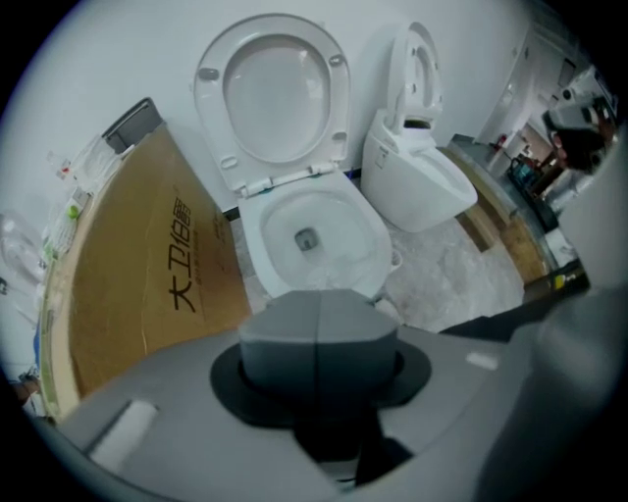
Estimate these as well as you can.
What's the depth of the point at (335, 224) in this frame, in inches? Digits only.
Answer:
20.6
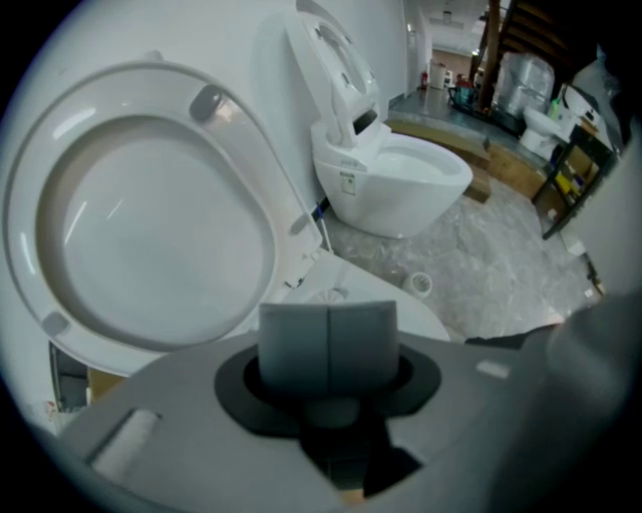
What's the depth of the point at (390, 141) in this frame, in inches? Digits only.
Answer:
24.1
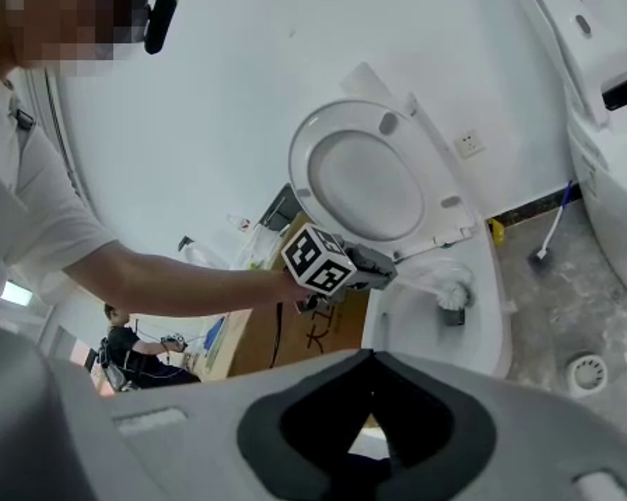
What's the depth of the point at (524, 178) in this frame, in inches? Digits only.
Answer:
19.1
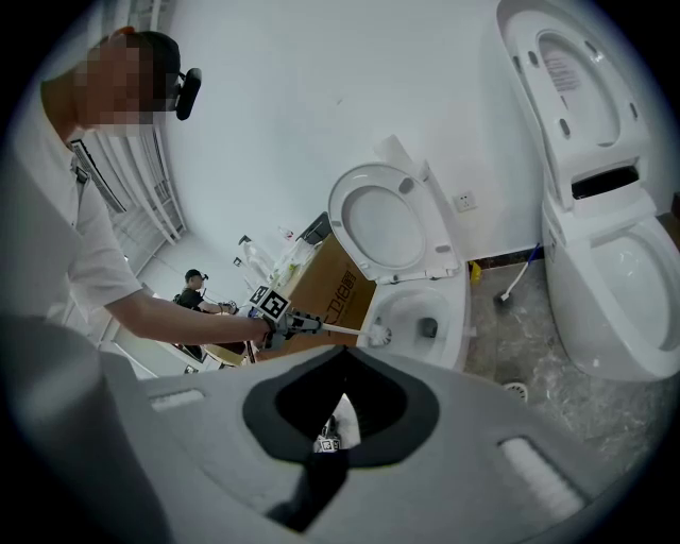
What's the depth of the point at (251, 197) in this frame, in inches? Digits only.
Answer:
42.0
